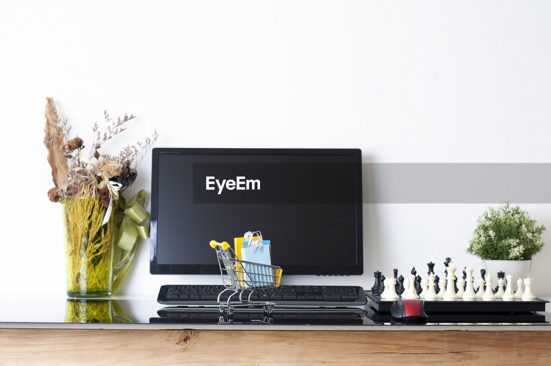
End to end, the dried flower bouquet spans about 0.5 meters.
The chess set and the green ribbon bow differ in depth, and the closer of them is the chess set.
The estimated distance from the black keyboard @ (266,294) to the flat screen monitor @ (261,204) is 0.3 meters.
For the dried flower bouquet, the width is 0.2 meters.
At its longest, the flat screen monitor measures roughly 0.5 meters.
